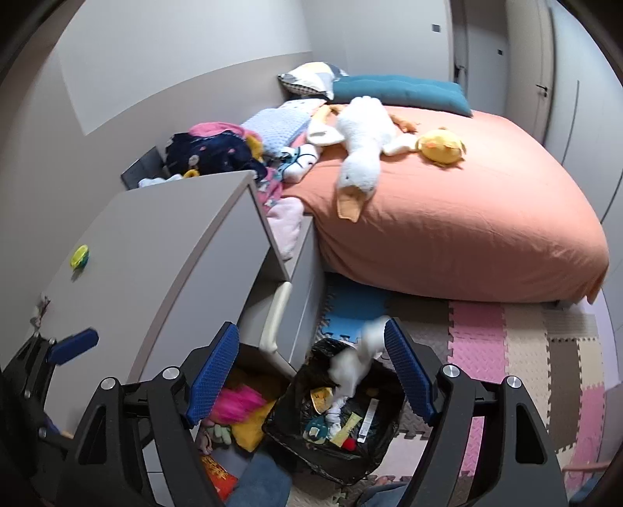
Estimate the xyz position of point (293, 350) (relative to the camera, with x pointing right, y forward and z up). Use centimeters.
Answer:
(-5.4, 68.7, -26.4)

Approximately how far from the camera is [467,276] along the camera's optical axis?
0.771 metres

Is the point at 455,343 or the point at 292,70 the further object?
the point at 292,70

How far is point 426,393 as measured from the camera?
6.7 centimetres

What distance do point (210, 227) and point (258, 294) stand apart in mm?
324

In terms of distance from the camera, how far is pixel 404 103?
1355mm

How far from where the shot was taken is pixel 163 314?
23.0cm

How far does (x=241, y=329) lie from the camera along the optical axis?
54.7cm

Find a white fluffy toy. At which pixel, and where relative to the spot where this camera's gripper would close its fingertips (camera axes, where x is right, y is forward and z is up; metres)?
(356, 358), offset (0.132, 0.525, -0.244)

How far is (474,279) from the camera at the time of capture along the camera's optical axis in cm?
77.1

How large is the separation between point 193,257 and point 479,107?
4239 millimetres

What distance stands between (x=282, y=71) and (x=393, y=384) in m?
2.002

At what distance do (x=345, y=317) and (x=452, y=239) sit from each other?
0.530 m

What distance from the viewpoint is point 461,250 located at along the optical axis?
70.0 centimetres

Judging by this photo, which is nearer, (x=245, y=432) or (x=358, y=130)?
(x=245, y=432)

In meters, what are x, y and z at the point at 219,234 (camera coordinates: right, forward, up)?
(-0.132, 0.328, 0.040)

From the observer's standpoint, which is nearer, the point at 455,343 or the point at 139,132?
the point at 139,132

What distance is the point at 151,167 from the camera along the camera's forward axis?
0.615 metres
